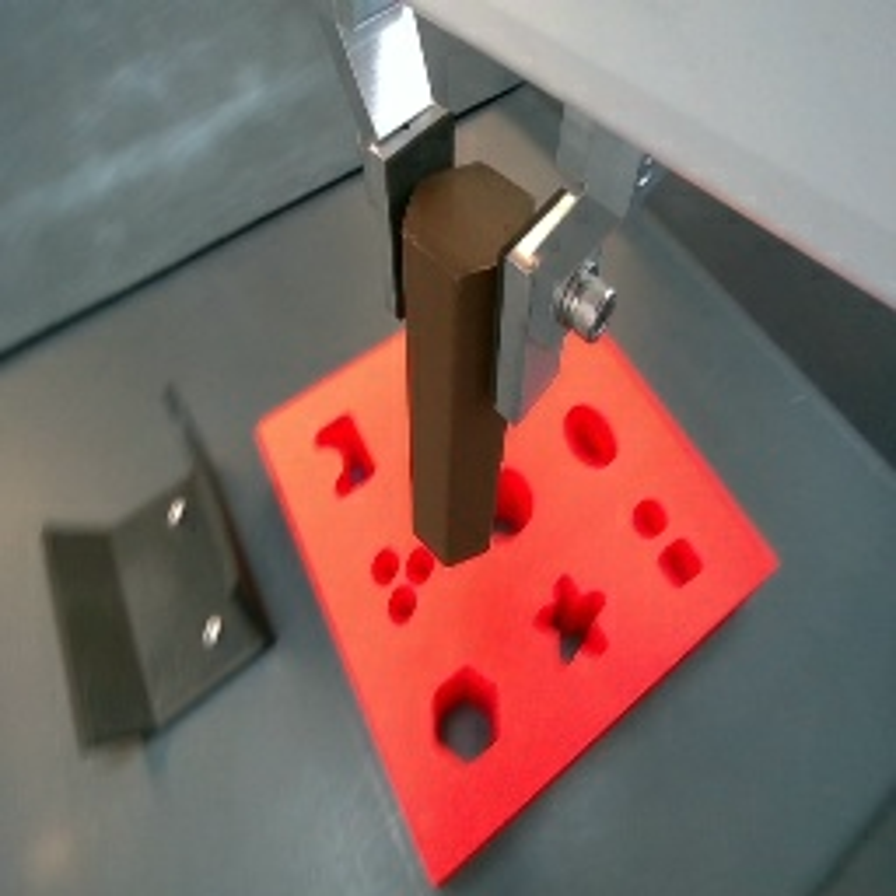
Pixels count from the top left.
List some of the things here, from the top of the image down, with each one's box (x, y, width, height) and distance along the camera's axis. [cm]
1. red board with holes: [259, 336, 518, 546], 31.2 cm
2. black metal bracket: [46, 388, 227, 358], 34.8 cm

